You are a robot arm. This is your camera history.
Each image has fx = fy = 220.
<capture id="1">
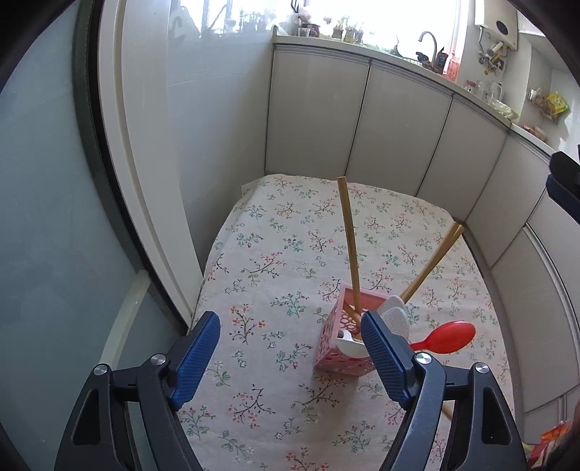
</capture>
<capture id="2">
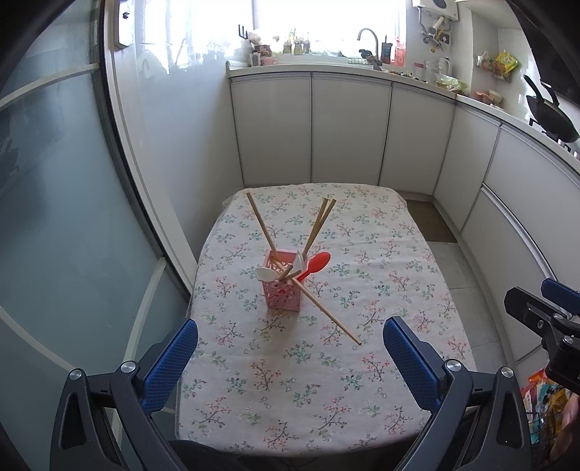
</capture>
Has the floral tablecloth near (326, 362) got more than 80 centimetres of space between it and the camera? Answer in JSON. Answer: {"estimate": false}
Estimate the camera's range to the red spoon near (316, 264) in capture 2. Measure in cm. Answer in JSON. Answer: {"estimate_cm": 32.5}
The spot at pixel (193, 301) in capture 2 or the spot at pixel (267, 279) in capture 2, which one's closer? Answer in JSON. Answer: {"estimate": "spot at pixel (267, 279) in capture 2"}
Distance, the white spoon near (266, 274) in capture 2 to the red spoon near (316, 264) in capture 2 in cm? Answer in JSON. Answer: {"estimate_cm": 8.1}
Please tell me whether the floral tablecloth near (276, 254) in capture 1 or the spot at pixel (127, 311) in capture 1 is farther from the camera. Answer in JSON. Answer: {"estimate": "floral tablecloth near (276, 254) in capture 1"}
